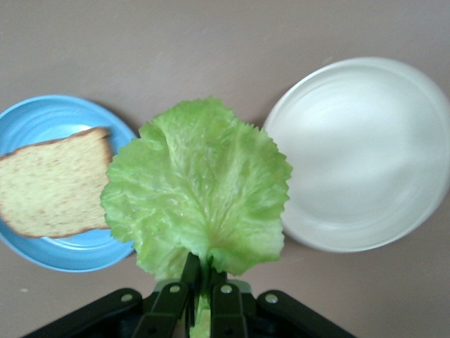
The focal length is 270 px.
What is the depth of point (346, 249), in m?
0.31
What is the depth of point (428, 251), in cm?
32.9
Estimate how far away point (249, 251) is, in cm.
14.8
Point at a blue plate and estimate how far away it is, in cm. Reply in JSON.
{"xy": [43, 116], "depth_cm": 29.6}
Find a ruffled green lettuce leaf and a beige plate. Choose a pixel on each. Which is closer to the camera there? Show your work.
Ruffled green lettuce leaf: at (201, 183), depth ≈ 14.9 cm
Beige plate: at (358, 155), depth ≈ 30.4 cm
Comparison: 14.9 < 30.4
Answer: ruffled green lettuce leaf
